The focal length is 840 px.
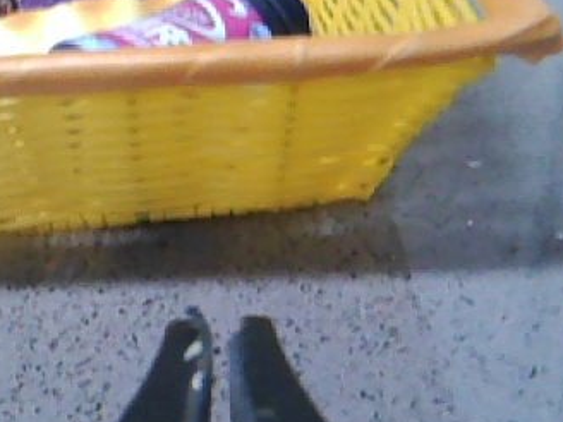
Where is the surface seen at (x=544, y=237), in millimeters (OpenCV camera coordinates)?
(78, 7, 260)

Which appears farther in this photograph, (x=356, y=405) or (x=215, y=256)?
(x=215, y=256)

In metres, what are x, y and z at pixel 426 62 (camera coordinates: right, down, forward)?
(0.032, -0.033, 0.190)

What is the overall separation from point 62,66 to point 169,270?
0.083 meters

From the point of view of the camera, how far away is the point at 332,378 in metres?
0.214

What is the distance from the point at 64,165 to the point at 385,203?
108 mm

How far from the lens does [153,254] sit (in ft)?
0.839

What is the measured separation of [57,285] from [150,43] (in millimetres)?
76

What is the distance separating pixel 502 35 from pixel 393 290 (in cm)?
8.2

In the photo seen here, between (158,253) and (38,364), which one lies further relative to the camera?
(158,253)

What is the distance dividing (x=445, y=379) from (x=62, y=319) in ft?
0.336

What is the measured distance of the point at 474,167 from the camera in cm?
29.5

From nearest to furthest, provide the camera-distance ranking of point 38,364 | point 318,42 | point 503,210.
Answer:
point 318,42
point 38,364
point 503,210

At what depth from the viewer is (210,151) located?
21.9 centimetres

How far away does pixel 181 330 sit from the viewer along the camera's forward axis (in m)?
0.109

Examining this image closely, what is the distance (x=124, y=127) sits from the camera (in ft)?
0.680

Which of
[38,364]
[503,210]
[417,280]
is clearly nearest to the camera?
[38,364]

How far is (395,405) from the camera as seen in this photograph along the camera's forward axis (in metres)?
0.207

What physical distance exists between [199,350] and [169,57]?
100 mm

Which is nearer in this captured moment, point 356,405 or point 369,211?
point 356,405

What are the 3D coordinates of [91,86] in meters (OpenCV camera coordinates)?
(-0.043, -0.028, 0.188)

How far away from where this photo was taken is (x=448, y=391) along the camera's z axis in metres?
0.210

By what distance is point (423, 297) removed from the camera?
0.239 m
